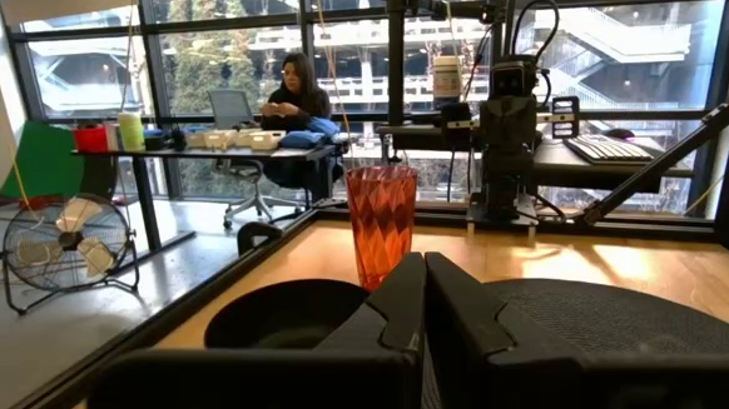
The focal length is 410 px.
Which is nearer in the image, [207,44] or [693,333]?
[693,333]

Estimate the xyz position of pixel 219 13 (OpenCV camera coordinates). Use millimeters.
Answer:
(-1252, -1664, 3544)

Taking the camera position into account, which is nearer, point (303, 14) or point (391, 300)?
point (391, 300)

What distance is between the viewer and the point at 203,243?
3.158m

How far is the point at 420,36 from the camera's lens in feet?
10.342

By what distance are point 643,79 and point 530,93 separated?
2.898 meters

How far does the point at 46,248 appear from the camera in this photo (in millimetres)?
2341

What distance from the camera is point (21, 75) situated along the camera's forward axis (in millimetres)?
4258

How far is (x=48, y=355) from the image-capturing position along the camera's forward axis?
6.155 ft

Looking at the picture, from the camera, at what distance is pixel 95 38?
153.54 inches

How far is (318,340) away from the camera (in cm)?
43.1

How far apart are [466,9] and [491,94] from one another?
766 millimetres

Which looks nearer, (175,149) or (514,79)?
(514,79)

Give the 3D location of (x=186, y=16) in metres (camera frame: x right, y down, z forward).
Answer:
(-1.581, -1.669, 3.635)

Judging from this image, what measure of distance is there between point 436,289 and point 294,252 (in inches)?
24.44

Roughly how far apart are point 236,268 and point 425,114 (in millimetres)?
821

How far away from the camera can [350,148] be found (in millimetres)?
2644

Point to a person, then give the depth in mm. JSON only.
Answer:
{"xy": [293, 98], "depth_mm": 2883}
